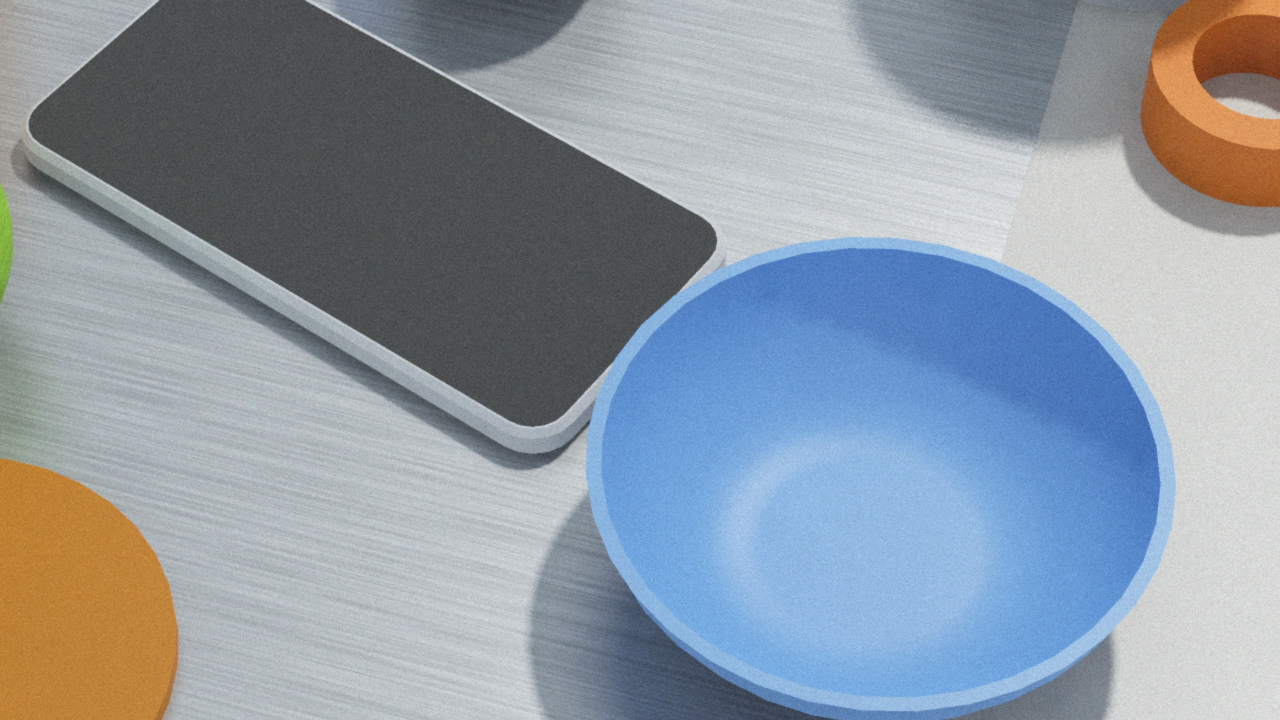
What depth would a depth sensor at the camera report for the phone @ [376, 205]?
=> 68.7 cm
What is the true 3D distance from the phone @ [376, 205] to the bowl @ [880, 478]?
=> 12.7 cm
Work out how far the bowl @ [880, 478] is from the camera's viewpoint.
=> 64.7 cm
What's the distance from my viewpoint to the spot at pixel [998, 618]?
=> 62.6 cm
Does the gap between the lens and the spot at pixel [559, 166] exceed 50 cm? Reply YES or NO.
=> YES
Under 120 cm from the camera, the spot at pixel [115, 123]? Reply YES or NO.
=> YES
